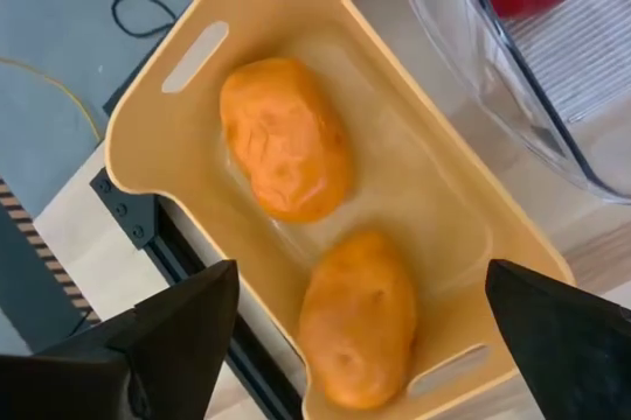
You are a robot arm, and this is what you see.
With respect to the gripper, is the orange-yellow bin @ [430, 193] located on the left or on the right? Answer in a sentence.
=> To line up with the orange-yellow bin, the gripper must shift right.
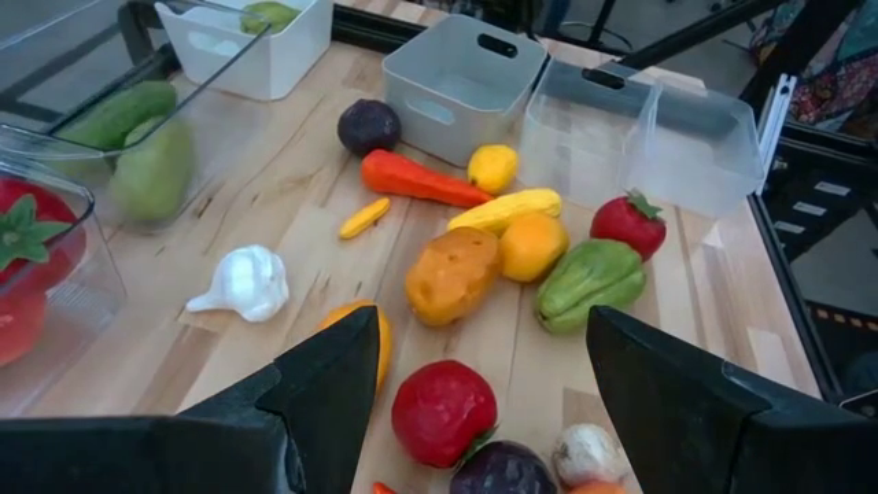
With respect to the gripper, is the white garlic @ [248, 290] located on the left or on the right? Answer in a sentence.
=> To line up with the white garlic @ [248, 290], the gripper must shift left.
